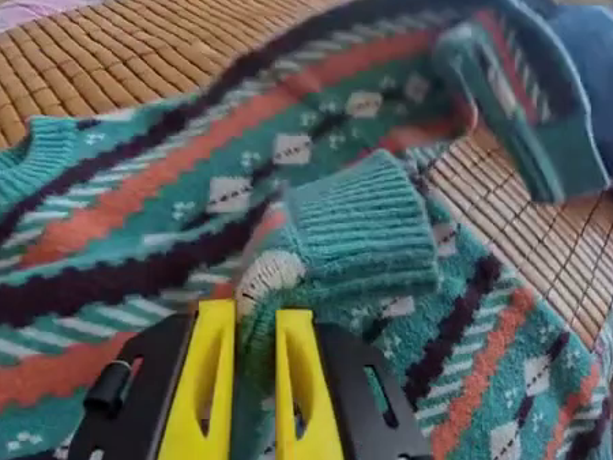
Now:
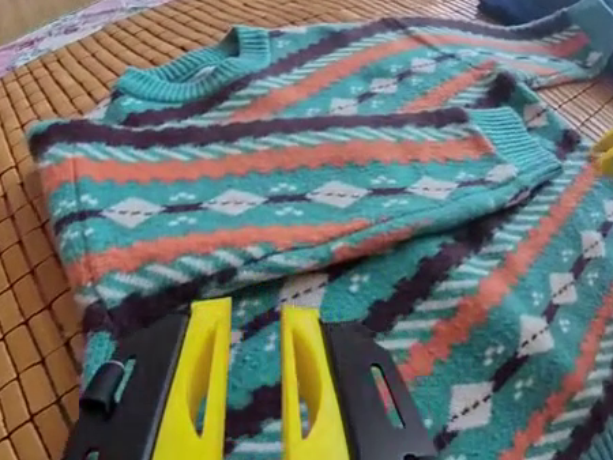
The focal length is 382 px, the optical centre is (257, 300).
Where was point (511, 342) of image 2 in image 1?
out of view
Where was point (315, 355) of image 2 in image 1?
moved
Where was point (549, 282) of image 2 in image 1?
out of view
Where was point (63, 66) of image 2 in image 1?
out of view
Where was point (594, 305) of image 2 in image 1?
out of view
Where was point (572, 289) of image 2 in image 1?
out of view
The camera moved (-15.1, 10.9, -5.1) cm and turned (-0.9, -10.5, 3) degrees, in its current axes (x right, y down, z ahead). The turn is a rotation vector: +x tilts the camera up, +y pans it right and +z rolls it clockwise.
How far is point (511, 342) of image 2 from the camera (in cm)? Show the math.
Same point in image 1: out of view, so can't triangulate
Depth by eye ≈ 21.0 cm
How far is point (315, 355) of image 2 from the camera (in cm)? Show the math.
Same point in image 1: it moved, so can't triangulate
Depth by eye ≈ 9.9 cm
